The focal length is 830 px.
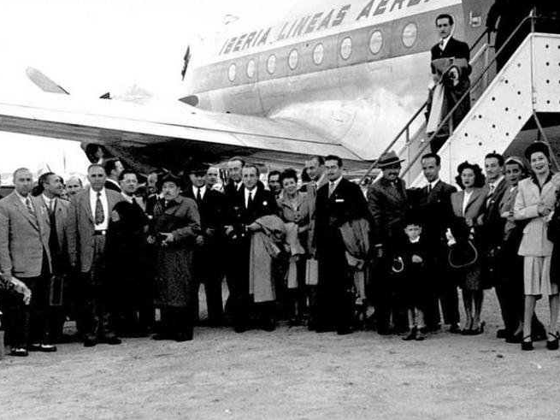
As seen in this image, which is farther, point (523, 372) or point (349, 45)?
point (349, 45)

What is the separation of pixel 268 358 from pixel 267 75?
10324mm

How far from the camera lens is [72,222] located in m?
7.61

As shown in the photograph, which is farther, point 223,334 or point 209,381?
point 223,334

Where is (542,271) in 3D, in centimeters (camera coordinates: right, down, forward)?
(210, 49, 653)

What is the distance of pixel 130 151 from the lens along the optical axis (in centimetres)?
1403

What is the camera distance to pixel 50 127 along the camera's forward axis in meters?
12.1

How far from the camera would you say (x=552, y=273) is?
646cm

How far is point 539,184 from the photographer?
6765 mm

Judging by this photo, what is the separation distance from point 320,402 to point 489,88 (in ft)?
16.8

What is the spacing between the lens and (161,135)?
41.0ft

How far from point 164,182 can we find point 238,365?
2.35 m

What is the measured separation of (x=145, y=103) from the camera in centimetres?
1430

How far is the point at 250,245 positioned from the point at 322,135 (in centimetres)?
620

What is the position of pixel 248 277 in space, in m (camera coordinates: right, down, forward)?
(-0.32, 0.69, 8.43)

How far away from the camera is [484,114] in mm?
9055

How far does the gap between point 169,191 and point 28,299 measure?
169 cm

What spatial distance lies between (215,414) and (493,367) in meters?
2.21

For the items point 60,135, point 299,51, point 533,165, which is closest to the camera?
point 533,165

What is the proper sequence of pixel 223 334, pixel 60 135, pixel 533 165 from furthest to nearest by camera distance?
1. pixel 60 135
2. pixel 223 334
3. pixel 533 165

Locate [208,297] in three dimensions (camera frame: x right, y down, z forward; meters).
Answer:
(-0.76, 0.93, 8.81)

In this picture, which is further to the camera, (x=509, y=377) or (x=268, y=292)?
(x=268, y=292)

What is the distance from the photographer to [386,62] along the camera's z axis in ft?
41.5
